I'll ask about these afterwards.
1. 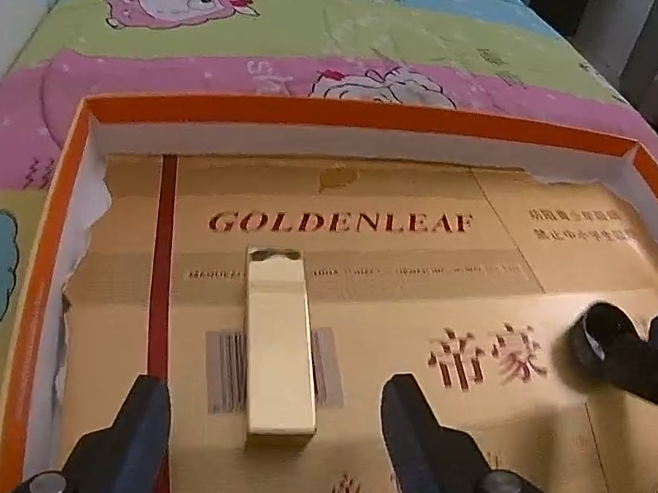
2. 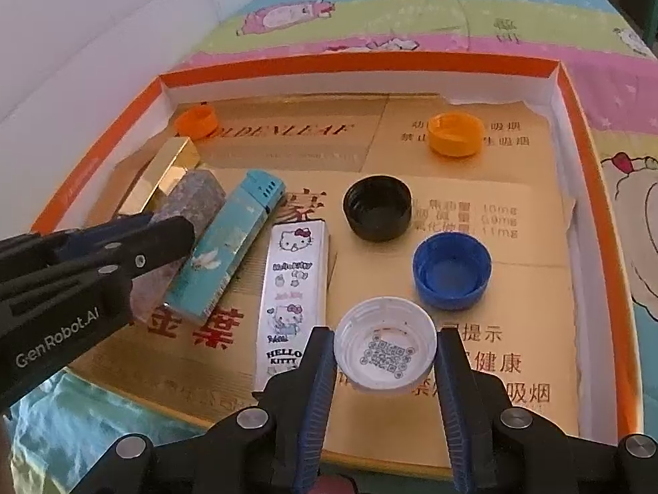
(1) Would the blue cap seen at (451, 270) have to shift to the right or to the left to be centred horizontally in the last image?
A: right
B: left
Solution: B
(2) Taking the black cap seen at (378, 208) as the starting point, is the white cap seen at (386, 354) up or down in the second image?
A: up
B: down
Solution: B
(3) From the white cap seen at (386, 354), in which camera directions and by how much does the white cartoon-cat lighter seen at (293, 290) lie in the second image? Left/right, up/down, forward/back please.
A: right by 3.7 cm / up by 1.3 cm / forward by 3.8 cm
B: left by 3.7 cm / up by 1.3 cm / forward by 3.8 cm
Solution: B
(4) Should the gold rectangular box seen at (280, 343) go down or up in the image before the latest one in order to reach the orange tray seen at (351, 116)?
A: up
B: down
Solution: A
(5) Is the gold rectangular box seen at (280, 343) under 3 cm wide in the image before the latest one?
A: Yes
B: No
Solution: A
